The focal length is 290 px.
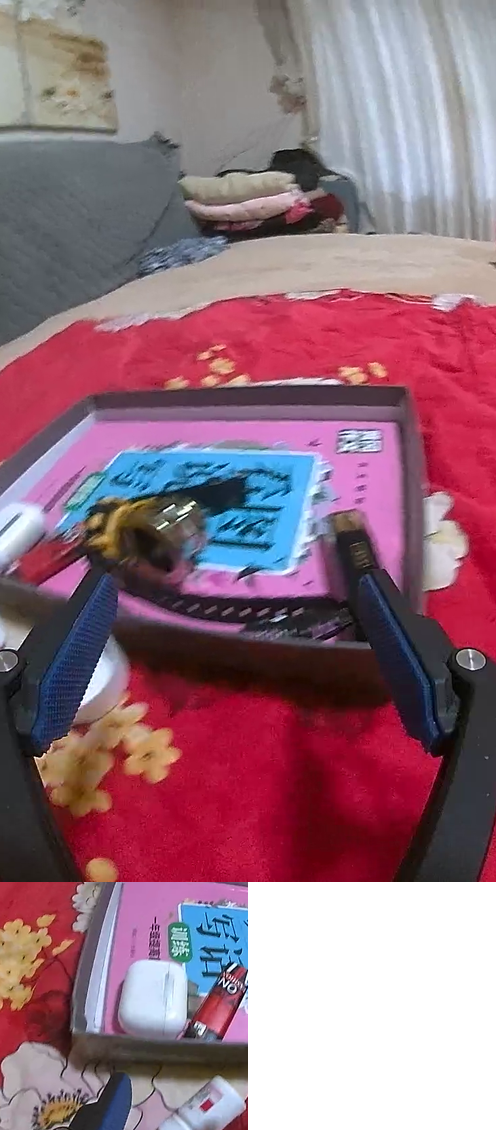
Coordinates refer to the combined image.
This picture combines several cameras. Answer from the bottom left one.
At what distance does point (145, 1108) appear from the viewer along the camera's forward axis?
0.168 metres

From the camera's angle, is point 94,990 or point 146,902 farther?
point 146,902

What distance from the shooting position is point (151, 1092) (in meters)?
0.174

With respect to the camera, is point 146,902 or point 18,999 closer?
point 18,999

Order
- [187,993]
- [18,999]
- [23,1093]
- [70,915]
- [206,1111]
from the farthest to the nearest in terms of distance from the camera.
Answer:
[70,915]
[18,999]
[187,993]
[23,1093]
[206,1111]

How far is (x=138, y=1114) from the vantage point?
0.546 feet

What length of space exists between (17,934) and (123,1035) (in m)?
0.151

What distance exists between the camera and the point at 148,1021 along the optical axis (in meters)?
0.176

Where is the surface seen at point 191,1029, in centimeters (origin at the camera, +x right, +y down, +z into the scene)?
(4.3, 1.5, 18.1)

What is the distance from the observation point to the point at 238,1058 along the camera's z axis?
6.62 inches

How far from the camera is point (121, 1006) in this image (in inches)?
7.31

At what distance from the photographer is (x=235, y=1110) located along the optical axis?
0.143 meters

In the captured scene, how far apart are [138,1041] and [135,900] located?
17.0 centimetres

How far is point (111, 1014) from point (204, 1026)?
65mm

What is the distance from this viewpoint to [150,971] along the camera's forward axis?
196mm

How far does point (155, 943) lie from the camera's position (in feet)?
0.793

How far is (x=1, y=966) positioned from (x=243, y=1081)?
208mm

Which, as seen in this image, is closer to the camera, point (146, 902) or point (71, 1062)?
point (71, 1062)

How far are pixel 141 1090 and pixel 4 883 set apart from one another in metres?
0.267

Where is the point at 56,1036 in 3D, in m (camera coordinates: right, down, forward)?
(-0.046, 0.020, 0.193)

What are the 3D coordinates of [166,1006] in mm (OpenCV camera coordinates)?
(27, 0, 180)

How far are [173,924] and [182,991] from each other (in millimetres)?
94

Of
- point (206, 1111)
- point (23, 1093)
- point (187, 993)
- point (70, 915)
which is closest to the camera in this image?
point (206, 1111)
